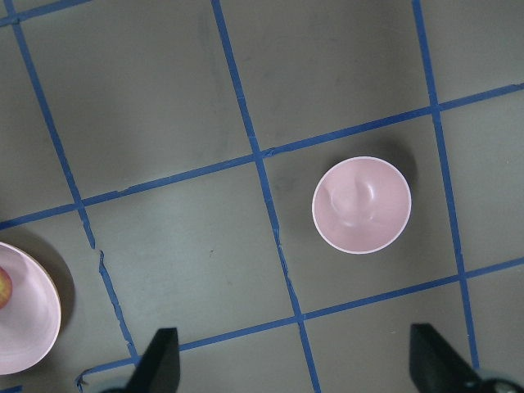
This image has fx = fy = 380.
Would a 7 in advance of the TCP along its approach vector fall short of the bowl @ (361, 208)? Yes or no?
Yes
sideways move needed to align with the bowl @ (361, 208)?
Right by 4.6 in
